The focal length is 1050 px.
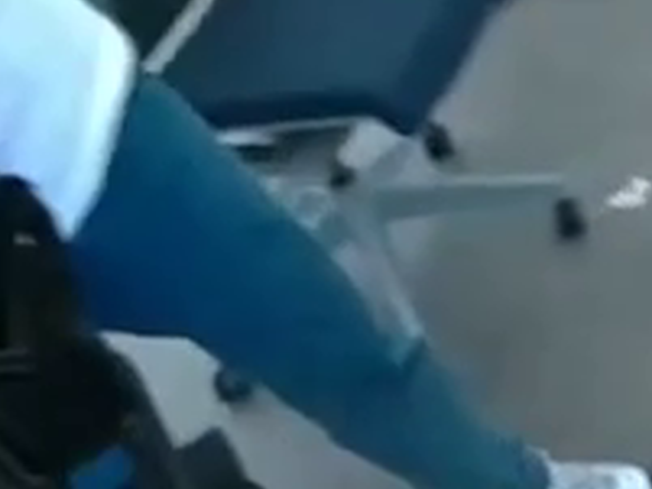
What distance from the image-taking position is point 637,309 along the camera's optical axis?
5.194ft

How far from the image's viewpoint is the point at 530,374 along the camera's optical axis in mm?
1576

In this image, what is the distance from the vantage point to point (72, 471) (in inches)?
19.65

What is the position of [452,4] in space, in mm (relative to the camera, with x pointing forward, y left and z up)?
(1361, -163, 299)

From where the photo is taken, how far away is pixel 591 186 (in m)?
1.838

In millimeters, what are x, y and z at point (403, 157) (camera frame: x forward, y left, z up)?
(1989, -150, 158)

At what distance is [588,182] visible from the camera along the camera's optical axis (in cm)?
184.9

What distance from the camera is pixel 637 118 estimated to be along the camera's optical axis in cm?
192.6

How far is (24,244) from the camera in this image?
0.475 metres

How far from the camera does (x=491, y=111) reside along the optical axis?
2.127m

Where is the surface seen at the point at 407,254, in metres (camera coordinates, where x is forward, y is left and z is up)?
(1.903, -0.150, -0.022)

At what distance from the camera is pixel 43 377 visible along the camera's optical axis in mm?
487

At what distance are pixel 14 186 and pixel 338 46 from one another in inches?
35.82
